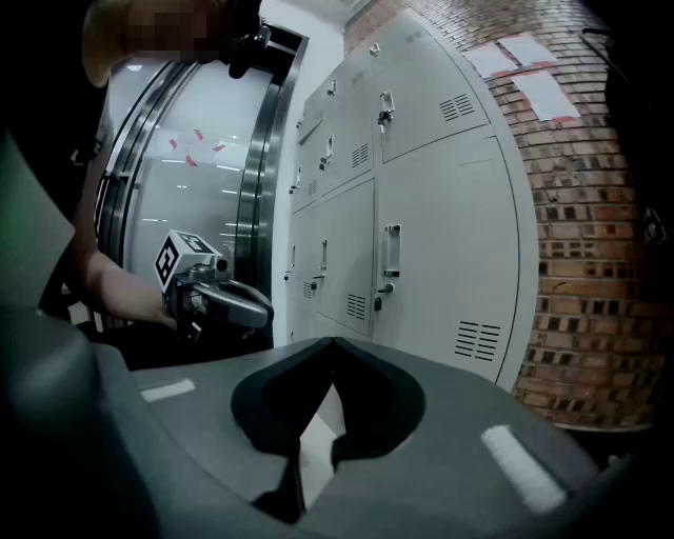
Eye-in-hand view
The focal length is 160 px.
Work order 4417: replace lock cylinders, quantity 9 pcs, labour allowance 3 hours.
Operator: Could you work out the distance between the locker handle near (x=392, y=250) and point (x=348, y=202)?
Robot: About 23 centimetres
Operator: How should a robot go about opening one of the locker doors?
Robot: It should make sure the door is unlocked, then grip the handle firmly and pull gently so the door can swing on its hinges.
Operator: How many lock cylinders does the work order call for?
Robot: The work order calls for 9 pcs.
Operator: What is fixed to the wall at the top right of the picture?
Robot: Several white sheets of paper are stuck up there with reddish tape at their edges.
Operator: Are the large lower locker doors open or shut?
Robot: The large lower locker doors are shut.
